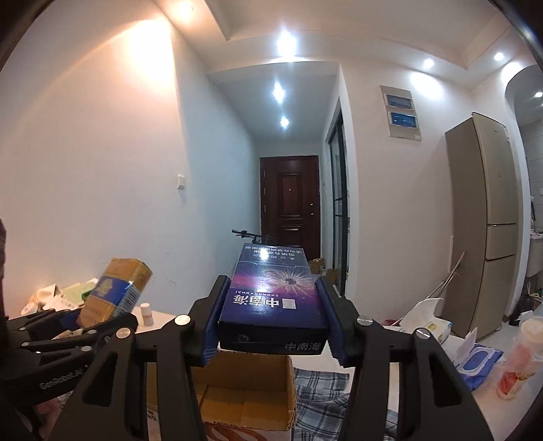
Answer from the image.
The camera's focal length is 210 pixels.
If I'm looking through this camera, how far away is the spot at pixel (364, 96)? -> The spot at pixel (364, 96) sits about 1.36 metres away.
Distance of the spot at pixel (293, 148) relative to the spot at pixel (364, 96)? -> roughly 2.75 metres
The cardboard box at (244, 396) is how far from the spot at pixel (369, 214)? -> Somewhere around 1.45 metres.
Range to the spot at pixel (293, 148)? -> 4.04 metres from the camera.
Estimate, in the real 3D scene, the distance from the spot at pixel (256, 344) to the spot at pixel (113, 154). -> Around 1.05 metres, point to point.
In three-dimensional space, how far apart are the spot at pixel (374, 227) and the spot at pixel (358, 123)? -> 0.82 metres
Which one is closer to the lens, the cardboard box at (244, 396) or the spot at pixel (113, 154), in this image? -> It's the cardboard box at (244, 396).
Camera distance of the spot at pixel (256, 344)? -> The depth is 0.08 metres.
